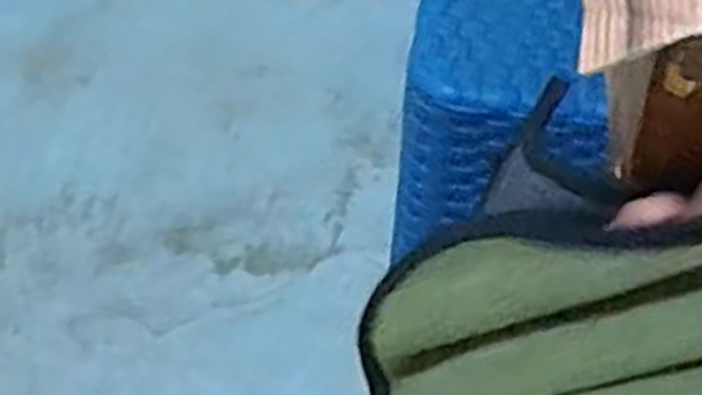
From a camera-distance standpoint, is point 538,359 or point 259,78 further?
point 259,78

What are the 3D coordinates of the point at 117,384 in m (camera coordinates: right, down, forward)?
(-0.222, 0.181, 1.011)

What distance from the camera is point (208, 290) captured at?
41.49 inches

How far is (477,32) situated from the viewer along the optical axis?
1.918 feet

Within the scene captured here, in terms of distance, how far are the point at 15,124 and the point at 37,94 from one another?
51mm

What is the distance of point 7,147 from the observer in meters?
1.166

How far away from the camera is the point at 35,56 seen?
126.2cm

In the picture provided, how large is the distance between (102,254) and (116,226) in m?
0.035

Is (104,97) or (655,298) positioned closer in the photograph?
(655,298)

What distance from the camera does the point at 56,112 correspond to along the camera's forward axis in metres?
1.200

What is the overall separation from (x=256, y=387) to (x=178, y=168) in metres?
0.274

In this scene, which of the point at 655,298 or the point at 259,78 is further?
the point at 259,78

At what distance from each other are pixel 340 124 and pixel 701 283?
3.056ft

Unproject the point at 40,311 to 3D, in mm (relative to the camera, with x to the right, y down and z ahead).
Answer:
(-304, 114, 1051)

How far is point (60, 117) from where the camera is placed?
119.4 cm

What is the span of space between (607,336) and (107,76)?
3.430 ft

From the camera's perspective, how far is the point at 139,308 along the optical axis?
1047 millimetres

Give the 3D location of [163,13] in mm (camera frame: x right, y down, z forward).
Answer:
(-229, -228, 1304)

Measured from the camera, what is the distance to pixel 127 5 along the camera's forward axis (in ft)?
4.352

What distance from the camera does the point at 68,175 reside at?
3.732 ft

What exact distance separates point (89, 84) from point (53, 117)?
68mm
